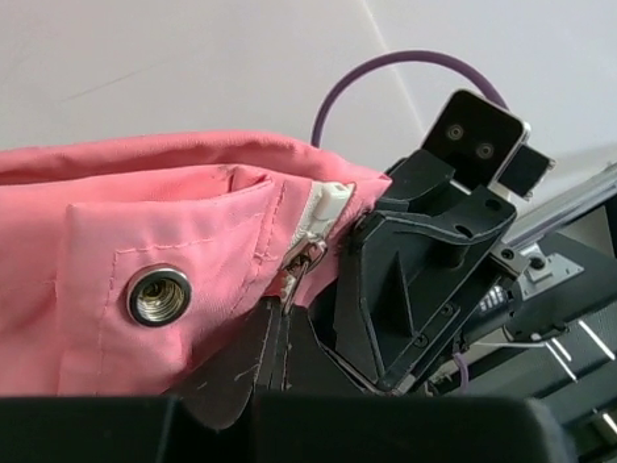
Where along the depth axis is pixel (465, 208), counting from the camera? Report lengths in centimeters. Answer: 22.2
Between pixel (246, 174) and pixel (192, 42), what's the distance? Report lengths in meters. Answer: 0.529
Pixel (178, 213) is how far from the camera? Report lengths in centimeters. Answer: 10.4
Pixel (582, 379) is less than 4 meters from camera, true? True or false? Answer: False
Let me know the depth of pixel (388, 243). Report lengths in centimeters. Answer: 16.1
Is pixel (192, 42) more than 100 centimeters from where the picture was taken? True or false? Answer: False
